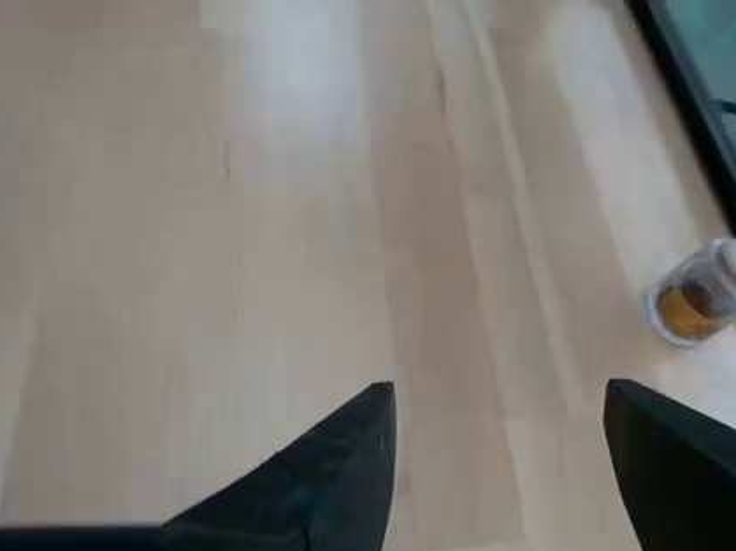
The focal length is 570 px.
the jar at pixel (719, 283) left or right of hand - Right
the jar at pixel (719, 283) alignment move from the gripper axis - Right by 0.129 m / down by 0.029 m
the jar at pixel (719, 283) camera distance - 0.284 m
